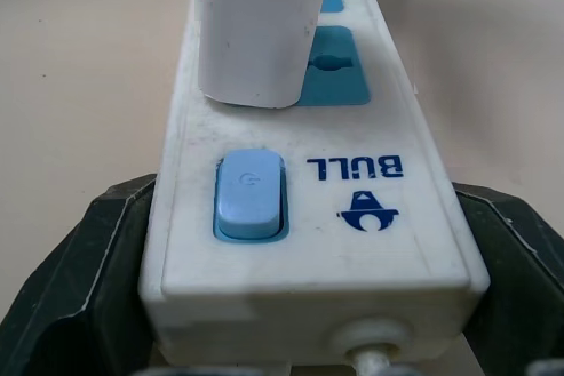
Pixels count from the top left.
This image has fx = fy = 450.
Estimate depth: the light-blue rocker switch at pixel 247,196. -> approximately 2.9 in
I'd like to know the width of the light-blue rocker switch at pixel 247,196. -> approximately 0.4 in
